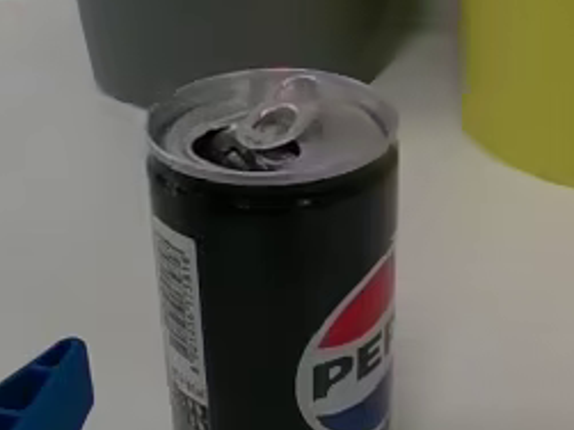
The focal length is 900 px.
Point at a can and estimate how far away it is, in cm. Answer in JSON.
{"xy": [275, 227], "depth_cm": 16.8}
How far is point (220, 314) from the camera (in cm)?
17.7
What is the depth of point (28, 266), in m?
0.32
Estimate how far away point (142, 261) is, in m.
0.32
